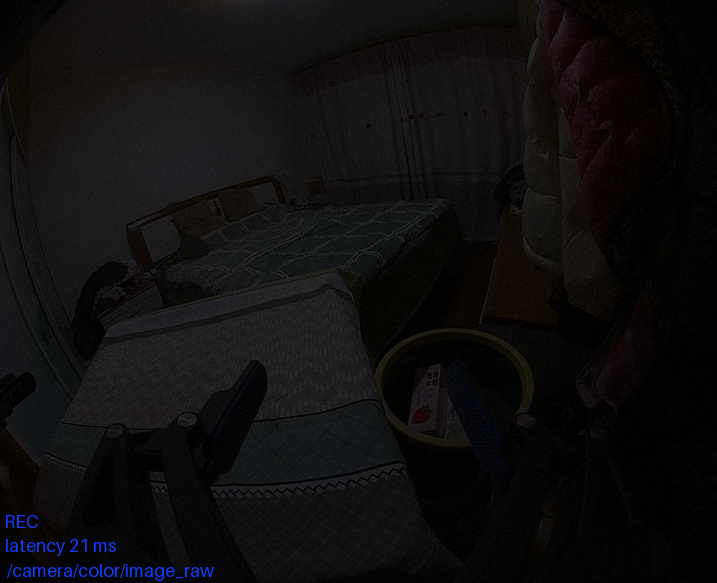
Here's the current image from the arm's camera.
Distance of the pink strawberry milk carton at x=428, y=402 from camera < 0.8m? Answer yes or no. yes
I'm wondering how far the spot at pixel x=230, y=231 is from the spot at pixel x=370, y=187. 1.80m
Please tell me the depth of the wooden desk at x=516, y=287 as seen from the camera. 0.78m
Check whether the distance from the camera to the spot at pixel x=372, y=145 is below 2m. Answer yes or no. no
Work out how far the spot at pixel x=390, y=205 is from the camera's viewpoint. 2.24m
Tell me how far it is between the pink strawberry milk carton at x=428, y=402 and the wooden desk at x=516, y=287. 0.59m
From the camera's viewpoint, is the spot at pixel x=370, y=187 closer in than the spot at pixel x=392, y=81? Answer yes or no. no
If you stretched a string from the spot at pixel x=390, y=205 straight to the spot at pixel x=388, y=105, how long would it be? 1.47m
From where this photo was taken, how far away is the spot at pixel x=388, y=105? 2.63m
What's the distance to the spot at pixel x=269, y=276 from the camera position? 1.16m
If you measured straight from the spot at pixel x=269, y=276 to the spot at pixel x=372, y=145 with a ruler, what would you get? 2.55m
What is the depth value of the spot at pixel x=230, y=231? 2.25m
